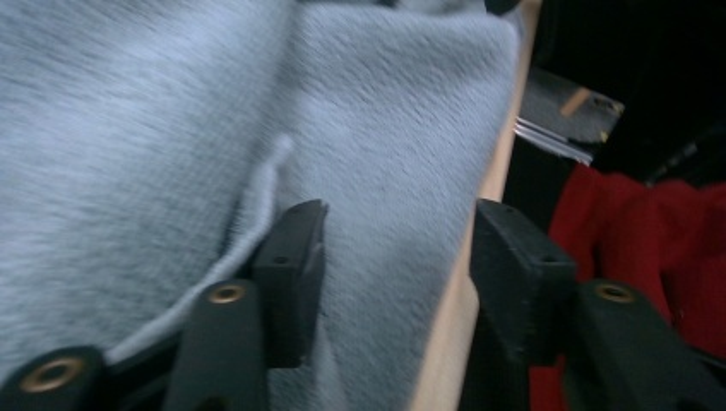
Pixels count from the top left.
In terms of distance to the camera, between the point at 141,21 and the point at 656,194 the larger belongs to the point at 656,194.
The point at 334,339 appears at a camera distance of 12.4 centimeters.
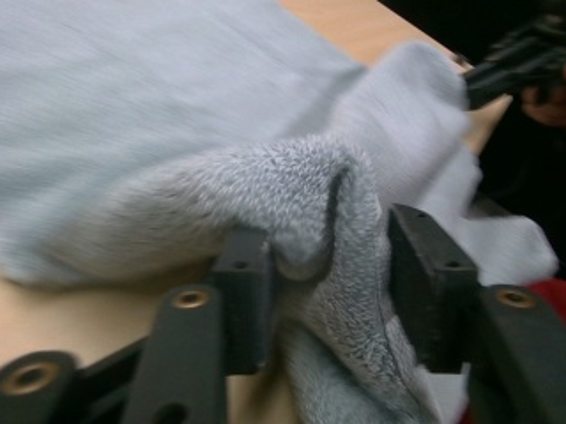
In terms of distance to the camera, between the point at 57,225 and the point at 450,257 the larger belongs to the point at 57,225.
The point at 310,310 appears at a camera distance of 10.8 centimeters.
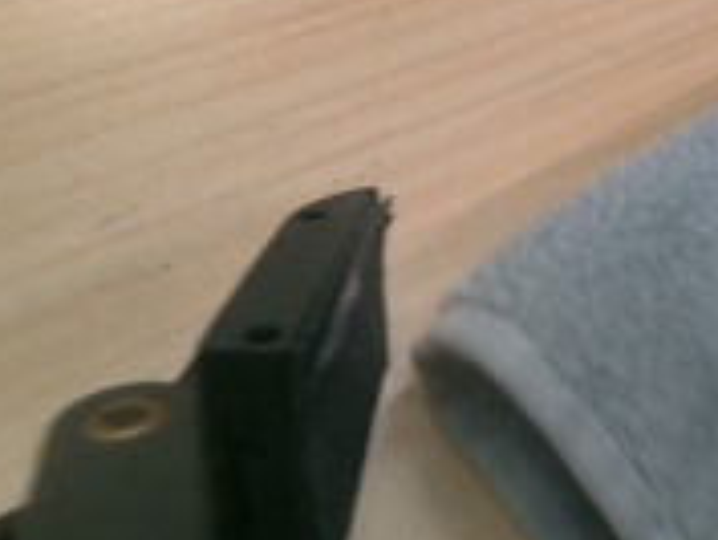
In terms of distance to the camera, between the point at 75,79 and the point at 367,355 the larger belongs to the point at 75,79.
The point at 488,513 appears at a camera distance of 11.2 centimeters.
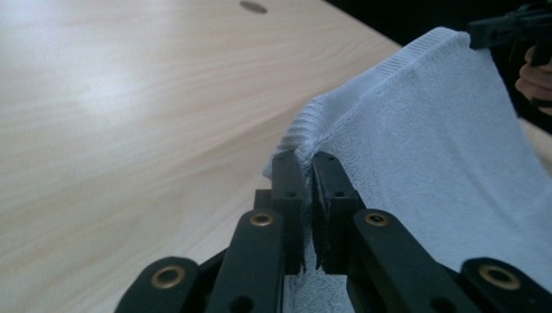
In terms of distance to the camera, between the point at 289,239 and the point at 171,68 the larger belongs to the point at 171,68.
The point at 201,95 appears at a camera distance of 27.0 centimeters.
